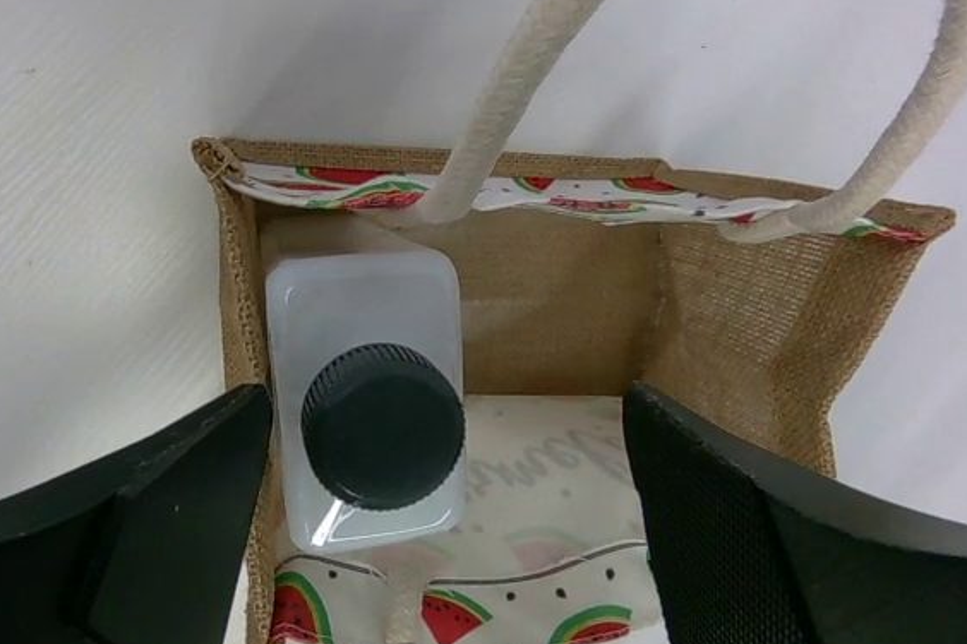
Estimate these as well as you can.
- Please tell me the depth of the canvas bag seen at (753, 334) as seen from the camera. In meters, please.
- 0.245m
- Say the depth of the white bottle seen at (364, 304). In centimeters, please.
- 15.3cm
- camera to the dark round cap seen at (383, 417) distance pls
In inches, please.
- 5.6in
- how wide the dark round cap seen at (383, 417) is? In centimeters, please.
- 3.6cm
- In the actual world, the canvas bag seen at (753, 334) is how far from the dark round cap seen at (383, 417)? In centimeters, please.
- 16.5cm
